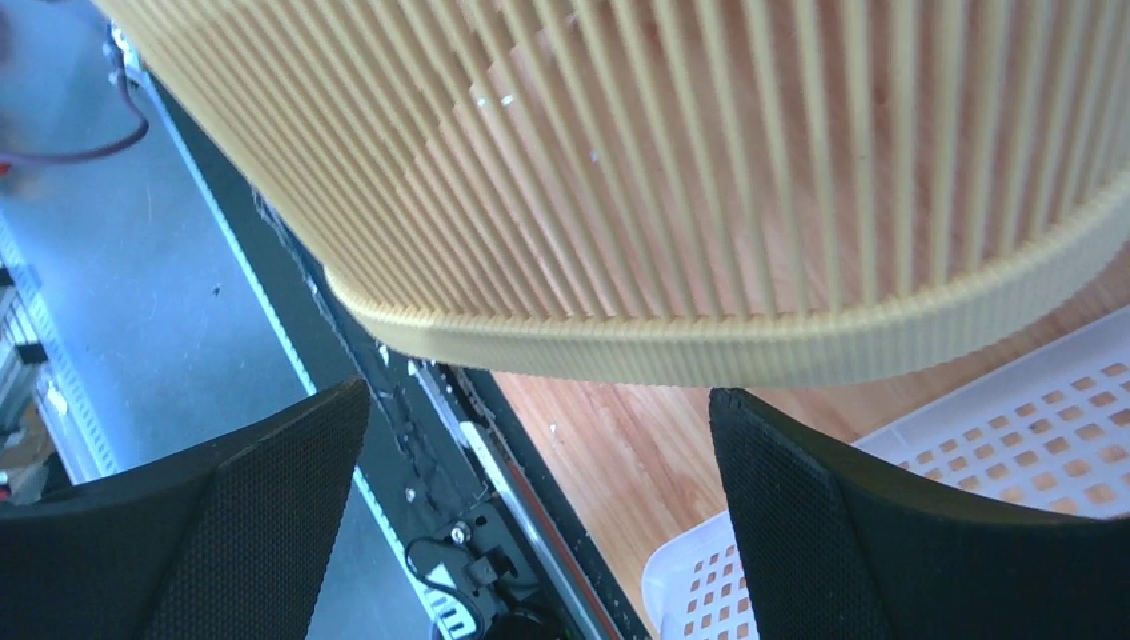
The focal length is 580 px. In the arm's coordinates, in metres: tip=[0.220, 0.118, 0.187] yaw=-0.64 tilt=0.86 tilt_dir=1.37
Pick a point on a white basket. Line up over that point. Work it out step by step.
White basket: at (1022, 439)
Spot straight below the gripper: (694, 319)
Offset right in the picture ≈ 0.142 m
Offset up in the picture ≈ -0.042 m
Picture right, in the arm's axes = (cos(yaw), sin(yaw)) = (cos(-0.64), sin(-0.64)) = (0.802, -0.597)
Picture up, in the arm's axes = (-sin(yaw), cos(yaw)) = (0.597, 0.802)
Move = offset right × picture right + offset up × picture up = 0.142 × (0.802, -0.597) + (-0.042) × (0.597, 0.802) = (0.089, -0.118) m
Target = tip + move = (0.220, 0.118) + (0.089, -0.118) = (0.309, 0.000) m
Length of the move = √(0.089² + (-0.118)²) = 0.148 m
Lined up already (within 0.02 m)? 0.148 ≥ 0.02, so no
